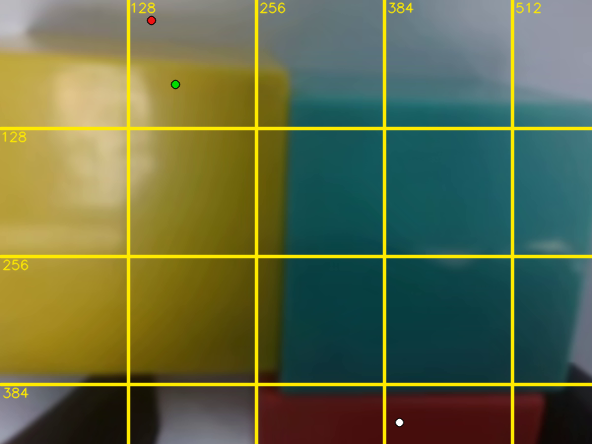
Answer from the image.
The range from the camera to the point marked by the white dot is 3.6 inches.
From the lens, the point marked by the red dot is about 4.4 inches away.
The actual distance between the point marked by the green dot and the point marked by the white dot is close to 2.4 inches.
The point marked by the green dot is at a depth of 3.0 inches.
